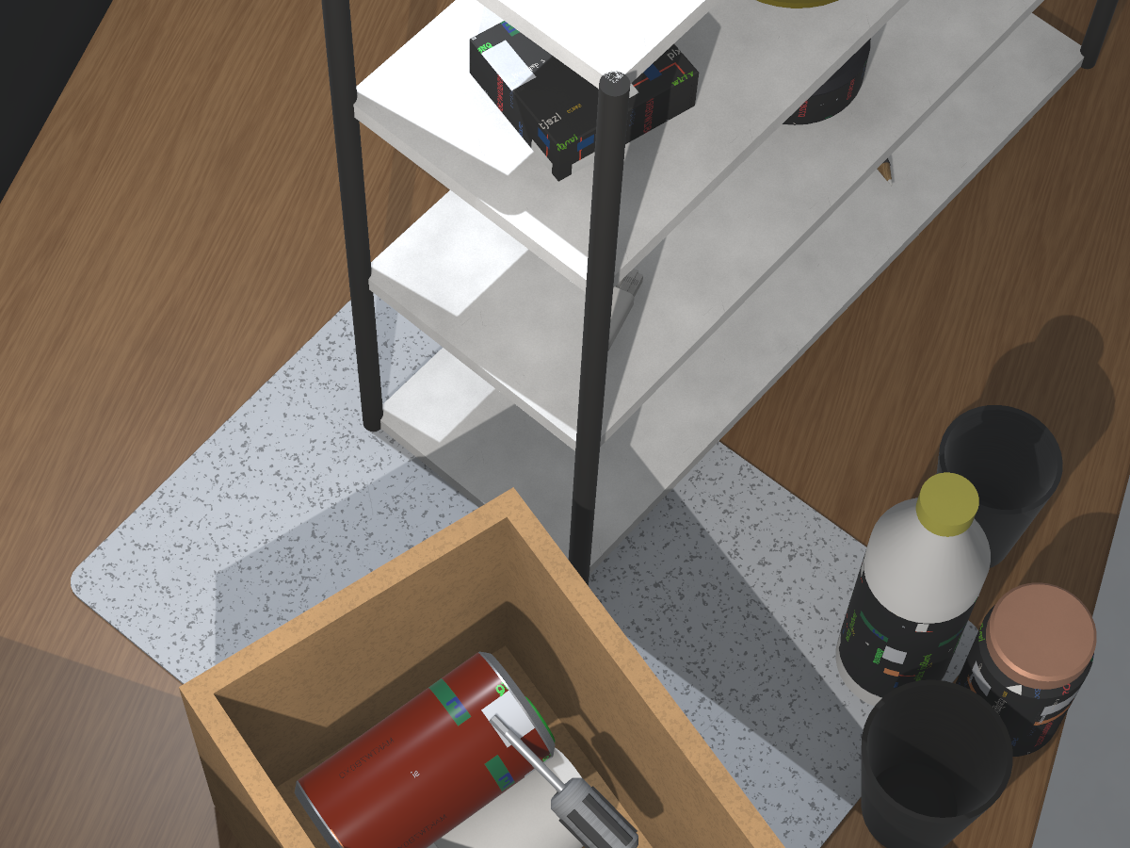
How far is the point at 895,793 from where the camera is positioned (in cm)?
135.5

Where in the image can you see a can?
[427, 762]

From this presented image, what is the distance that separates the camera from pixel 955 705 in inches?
51.41

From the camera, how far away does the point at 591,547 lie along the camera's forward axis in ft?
4.645

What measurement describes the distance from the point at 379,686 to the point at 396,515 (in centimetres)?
14.2

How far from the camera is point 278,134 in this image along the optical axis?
1.567 metres

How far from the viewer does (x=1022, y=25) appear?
5.275 ft

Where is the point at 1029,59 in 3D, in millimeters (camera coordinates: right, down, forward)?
(307, -240, 1595)

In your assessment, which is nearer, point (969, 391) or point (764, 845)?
point (764, 845)

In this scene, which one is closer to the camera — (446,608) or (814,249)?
(446,608)

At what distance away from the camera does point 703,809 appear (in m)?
1.208

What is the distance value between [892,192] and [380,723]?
1.729ft

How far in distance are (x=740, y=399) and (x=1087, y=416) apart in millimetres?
215

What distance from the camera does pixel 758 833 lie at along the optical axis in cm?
116.9

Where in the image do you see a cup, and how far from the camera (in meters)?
(931, 763), 1.359 meters

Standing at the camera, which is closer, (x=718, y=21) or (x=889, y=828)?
(x=718, y=21)

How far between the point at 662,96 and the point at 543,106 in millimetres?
58

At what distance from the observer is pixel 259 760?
1302 millimetres

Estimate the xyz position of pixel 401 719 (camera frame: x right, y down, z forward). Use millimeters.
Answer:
(-83, 149, 1221)
